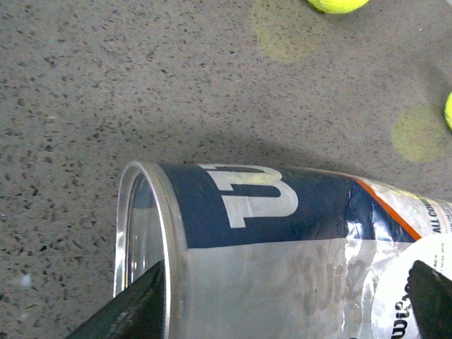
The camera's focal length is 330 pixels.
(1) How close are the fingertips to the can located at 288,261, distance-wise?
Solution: It measures 0.4 centimetres.
